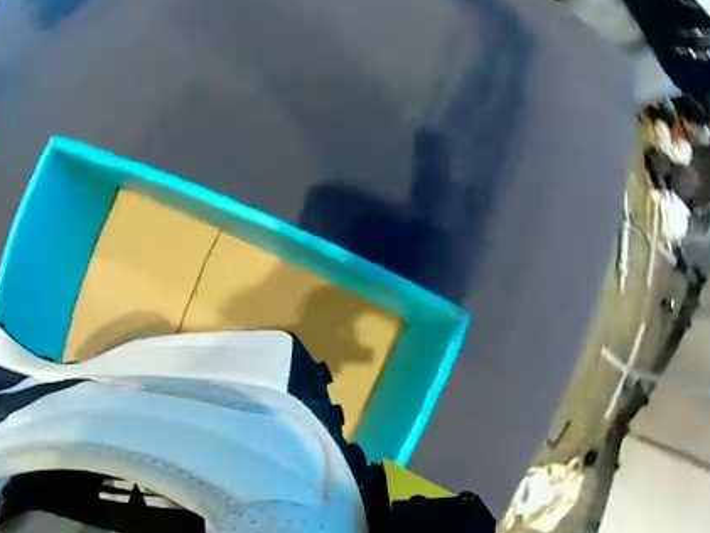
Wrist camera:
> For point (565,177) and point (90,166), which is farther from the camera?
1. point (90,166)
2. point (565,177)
2
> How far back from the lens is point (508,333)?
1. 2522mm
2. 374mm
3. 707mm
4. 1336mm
2
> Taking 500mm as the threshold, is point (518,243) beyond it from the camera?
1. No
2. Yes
1
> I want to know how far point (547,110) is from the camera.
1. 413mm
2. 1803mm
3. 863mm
1
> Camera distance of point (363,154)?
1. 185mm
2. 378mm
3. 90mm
2
